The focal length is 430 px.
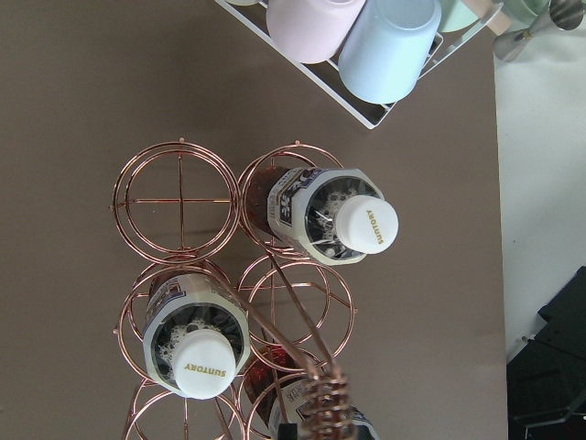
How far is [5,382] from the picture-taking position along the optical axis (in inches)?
15.97

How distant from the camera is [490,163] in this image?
48.6 cm

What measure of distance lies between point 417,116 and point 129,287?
355 mm

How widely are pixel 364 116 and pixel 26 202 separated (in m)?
0.35

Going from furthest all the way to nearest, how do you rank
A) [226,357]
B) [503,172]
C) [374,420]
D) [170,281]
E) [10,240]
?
[503,172] > [374,420] > [10,240] > [170,281] > [226,357]

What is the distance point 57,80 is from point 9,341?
10.13 inches

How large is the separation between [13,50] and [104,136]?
0.12 meters

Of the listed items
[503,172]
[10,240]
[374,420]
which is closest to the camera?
[10,240]

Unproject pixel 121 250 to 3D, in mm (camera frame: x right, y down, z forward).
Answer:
(-171, 28, 424)

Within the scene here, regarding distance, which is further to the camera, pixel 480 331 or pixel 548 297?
pixel 548 297

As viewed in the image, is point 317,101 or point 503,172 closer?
point 317,101

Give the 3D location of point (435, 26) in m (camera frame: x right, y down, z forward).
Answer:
(0.103, -0.143, 0.310)

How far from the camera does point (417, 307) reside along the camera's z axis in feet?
1.54

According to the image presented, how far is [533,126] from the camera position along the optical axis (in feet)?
2.00

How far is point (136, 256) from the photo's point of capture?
0.43 metres

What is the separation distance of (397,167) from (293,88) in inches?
5.58

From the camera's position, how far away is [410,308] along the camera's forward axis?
46.8 centimetres

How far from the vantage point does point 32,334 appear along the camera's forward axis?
16.14 inches

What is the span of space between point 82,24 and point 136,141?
127 millimetres

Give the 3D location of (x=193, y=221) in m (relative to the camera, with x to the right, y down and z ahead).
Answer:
(-0.102, -0.001, 0.435)

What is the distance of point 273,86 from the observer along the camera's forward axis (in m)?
0.45

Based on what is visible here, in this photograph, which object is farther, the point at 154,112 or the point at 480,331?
the point at 480,331

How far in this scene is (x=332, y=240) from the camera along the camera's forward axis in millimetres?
259
